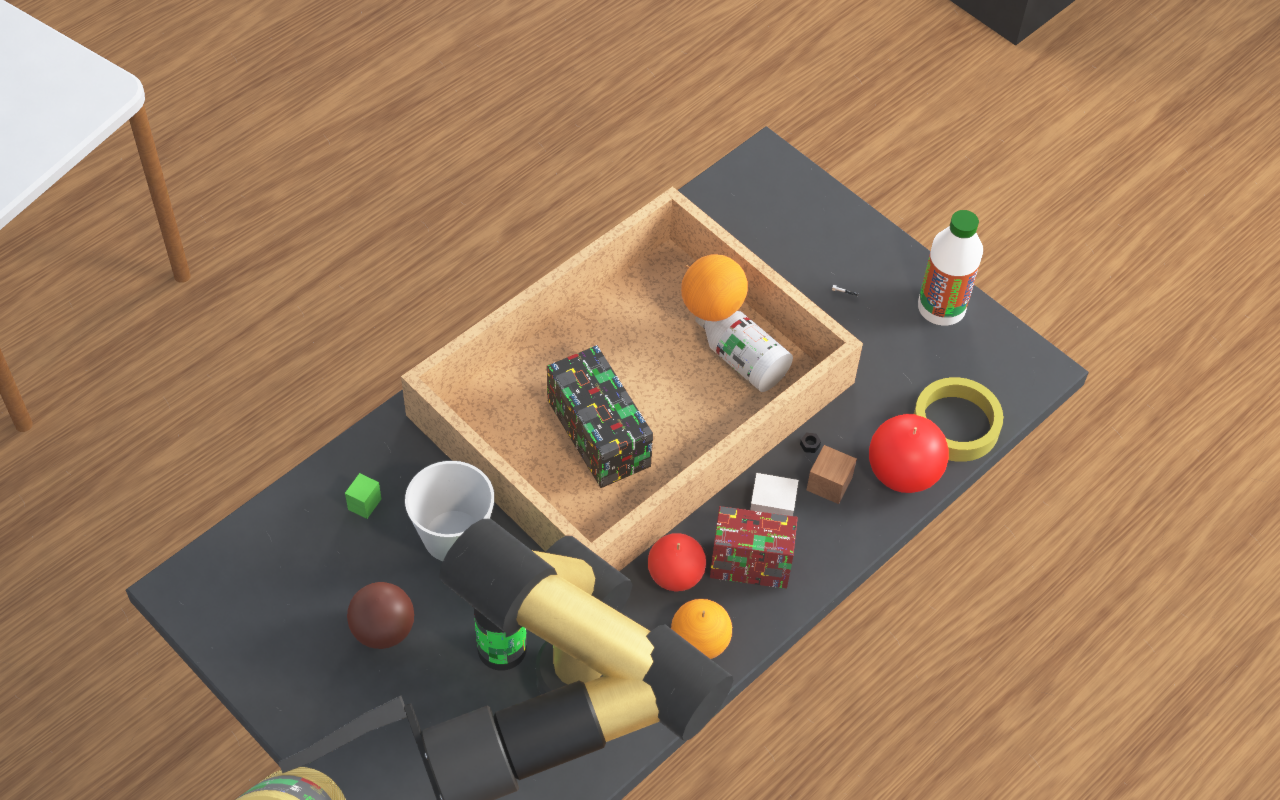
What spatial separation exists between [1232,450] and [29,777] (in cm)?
196.5

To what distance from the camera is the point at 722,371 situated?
2.083 metres

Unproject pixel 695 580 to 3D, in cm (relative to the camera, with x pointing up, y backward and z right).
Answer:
(-18.4, -189.9, 5.7)

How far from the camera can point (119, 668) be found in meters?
2.801

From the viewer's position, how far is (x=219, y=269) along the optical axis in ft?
10.612

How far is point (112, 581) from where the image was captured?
288.4cm

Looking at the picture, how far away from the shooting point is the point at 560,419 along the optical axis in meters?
2.033

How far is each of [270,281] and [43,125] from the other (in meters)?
0.538

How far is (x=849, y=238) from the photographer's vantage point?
7.221ft

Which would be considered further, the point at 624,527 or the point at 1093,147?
the point at 1093,147

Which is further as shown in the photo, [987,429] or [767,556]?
[987,429]

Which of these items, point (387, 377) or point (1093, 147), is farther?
point (1093, 147)

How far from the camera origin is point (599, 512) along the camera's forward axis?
1975 mm

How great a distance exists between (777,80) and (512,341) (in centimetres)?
160.2

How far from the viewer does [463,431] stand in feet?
6.370

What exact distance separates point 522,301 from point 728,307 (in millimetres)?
226

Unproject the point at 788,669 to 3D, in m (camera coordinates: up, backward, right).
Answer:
(-0.411, -2.833, 0.226)
